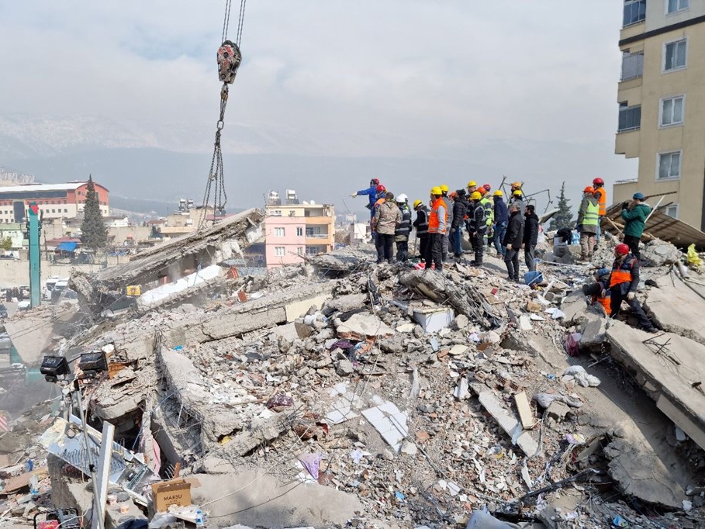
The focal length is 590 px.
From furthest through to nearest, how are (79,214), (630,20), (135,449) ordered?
(79,214) → (630,20) → (135,449)

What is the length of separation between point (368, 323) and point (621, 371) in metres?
3.39

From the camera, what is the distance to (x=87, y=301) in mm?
13302

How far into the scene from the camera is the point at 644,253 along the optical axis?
10.9 metres

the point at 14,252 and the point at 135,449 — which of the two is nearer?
the point at 135,449

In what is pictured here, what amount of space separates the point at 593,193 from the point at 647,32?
38.2 feet

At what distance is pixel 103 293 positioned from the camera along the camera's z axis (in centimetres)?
1291

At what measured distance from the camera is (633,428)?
664cm

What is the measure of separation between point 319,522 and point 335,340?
3386 mm

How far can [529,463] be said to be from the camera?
642 cm

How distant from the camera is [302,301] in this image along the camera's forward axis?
1027 centimetres

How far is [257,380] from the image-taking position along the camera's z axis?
801 centimetres

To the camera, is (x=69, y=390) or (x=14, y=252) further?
(x=14, y=252)

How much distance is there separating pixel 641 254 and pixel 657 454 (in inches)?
212

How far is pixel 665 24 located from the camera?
19328mm

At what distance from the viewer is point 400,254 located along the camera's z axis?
11.4m

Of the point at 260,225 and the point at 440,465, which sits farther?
the point at 260,225

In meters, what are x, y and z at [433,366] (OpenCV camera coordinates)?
(1.05, 1.32, 7.65)

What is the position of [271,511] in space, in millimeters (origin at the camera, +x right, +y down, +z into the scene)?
(-755, 2284, 5410)

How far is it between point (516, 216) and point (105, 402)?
7.15m

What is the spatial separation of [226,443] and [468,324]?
386cm

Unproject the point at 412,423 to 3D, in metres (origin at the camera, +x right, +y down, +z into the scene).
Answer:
(0.70, 1.84, 6.85)

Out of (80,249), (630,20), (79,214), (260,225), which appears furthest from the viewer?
(79,214)
